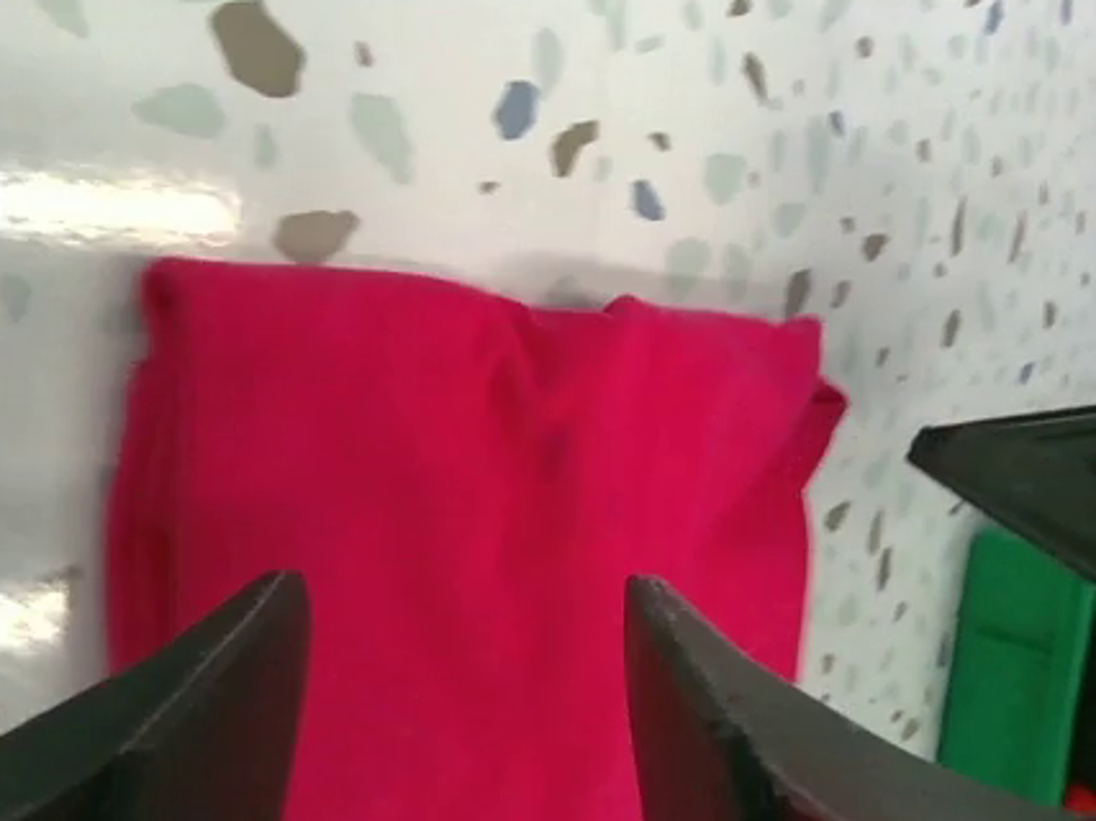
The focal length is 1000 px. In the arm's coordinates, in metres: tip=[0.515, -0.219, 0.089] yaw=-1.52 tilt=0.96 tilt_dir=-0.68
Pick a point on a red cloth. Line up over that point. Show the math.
Red cloth: pixel (463, 455)
Going straight down, the gripper lands at: (256, 509)
Gap right in the image: about 0.051 m
Gap up in the image: about 0.003 m
Image right, in the arm's axes = (cos(yaw), sin(yaw)) = (cos(-1.52), sin(-1.52)) = (0.051, -0.999)
Image up, in the arm's axes = (-sin(yaw), cos(yaw)) = (0.999, 0.051)
Move = gap right * image right + gap up * image up = 0.051 * (0.051, -0.999) + 0.003 * (0.999, 0.051) = (0.006, -0.051) m
Goal = tip + move = (0.515, -0.219) + (0.006, -0.051) = (0.521, -0.270) m
Length of the move = sqrt(0.006^2 + (-0.051)^2) = 0.051 m
Lined up to begin with (within 0.02 m)? 0.051 >= 0.02, so no
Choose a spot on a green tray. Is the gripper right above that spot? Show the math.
Green tray: pixel (1027, 609)
Going straight down, the gripper lands at: (256, 509)
Gap right in the image: about 0.410 m
Gap up in the image: about -0.125 m
Image right, in the arm's axes = (cos(yaw), sin(yaw)) = (cos(-1.52), sin(-1.52)) = (0.051, -0.999)
Image up, in the arm's axes = (-sin(yaw), cos(yaw)) = (0.999, 0.051)
Move = gap right * image right + gap up * image up = 0.410 * (0.051, -0.999) + (-0.125) * (0.999, 0.051) = (-0.104, -0.416) m
Goal = tip + move = (0.515, -0.219) + (-0.104, -0.416) = (0.411, -0.635) m
Length of the move = sqrt((-0.104)^2 + (-0.416)^2) = 0.429 m
Lined up (within 0.02 m)? 0.429 >= 0.02, so no
